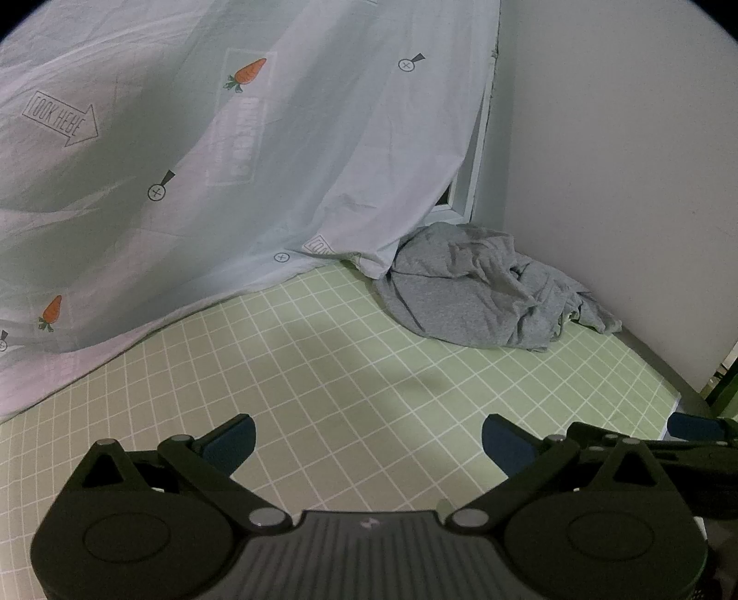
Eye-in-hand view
- Depth estimate for the spot at [116, 218], please. Answer in a sentence.
- That's 31.1 centimetres.
- Next: the spot at [437, 71] or the spot at [297, 56], which is closer to the camera? Tell me briefly.
- the spot at [297, 56]
- At what distance from the camera does the spot at [601, 122] appear? Tell me briefly.
- Roughly 37.6 centimetres.
- Distance from the green gridded desk located at [350, 369] to the spot at [255, 215]? Answer in a sentence.
- I get 25.4 centimetres.
- From the camera, how far is the green gridded desk located at [350, 369]? Answer in a sentence.
- I'd estimate 46.1 centimetres.
